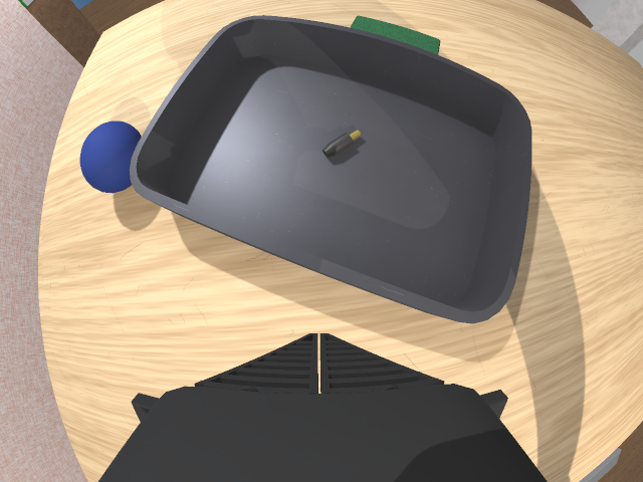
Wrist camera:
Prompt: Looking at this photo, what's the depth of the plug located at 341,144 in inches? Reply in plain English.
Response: 7.7 in from the camera.

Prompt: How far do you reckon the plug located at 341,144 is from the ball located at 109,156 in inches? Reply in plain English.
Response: It comes to 7.4 in.

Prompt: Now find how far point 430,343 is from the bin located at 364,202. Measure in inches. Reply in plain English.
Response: Around 4.8 in.

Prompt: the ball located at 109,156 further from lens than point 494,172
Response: No.

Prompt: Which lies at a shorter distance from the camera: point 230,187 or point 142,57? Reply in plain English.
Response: Looks like point 230,187.

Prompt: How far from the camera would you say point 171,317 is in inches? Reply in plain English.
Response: 7.6 in from the camera.

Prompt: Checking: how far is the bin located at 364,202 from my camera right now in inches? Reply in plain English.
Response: Estimated at 7.8 in.

